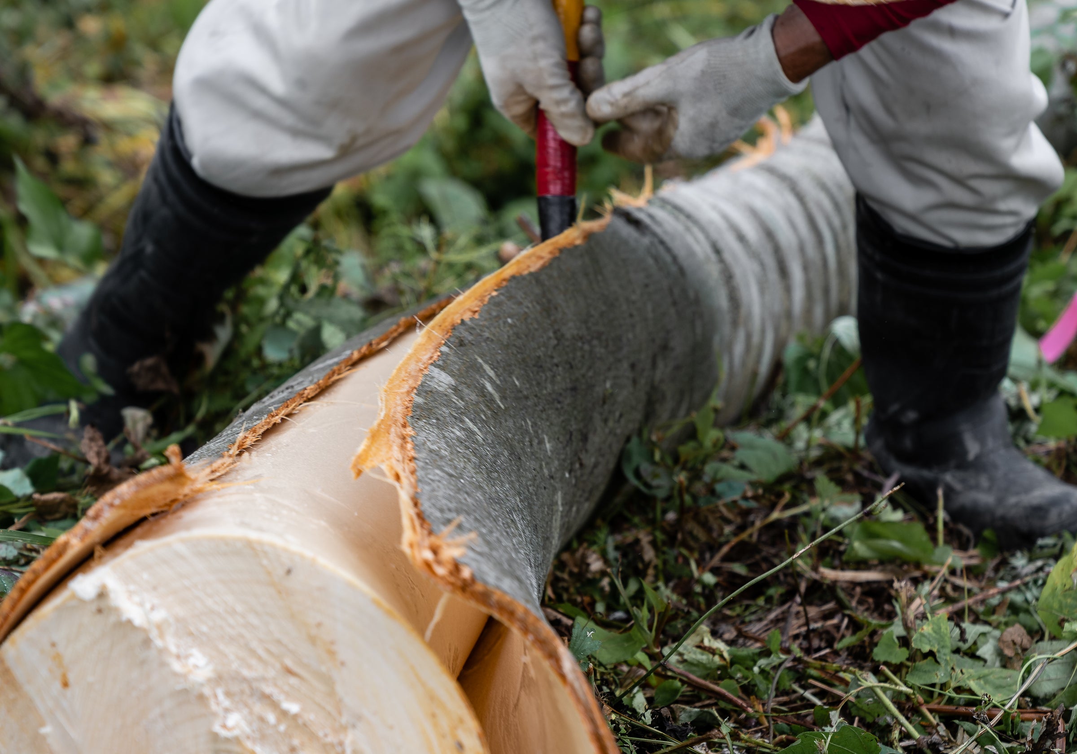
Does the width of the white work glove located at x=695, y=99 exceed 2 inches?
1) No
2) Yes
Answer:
2
